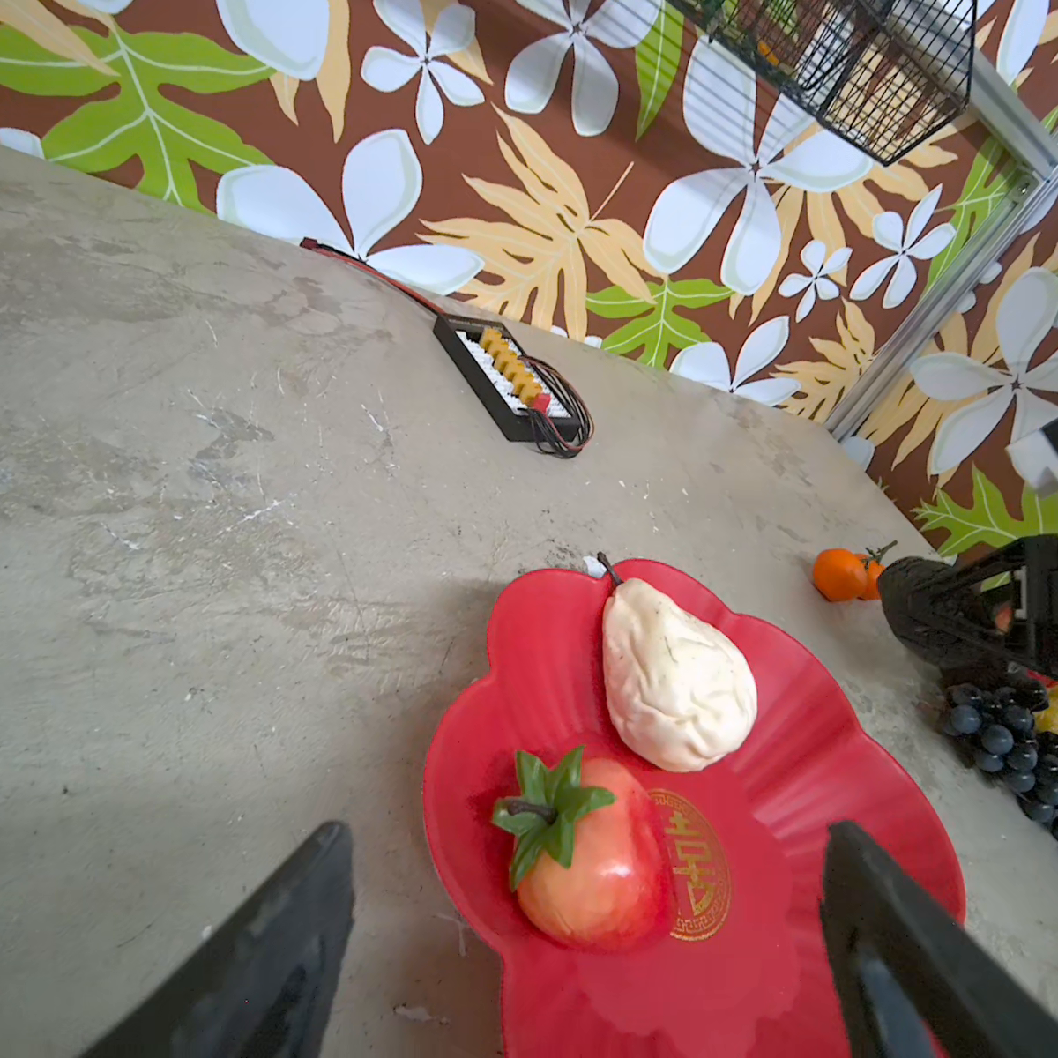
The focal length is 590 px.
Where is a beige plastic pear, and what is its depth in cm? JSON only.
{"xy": [677, 674], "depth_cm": 26.0}
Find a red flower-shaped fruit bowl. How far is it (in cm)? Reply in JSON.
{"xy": [725, 989], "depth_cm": 23.7}
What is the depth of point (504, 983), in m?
0.16
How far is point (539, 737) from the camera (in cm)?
26.4
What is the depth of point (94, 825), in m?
0.18
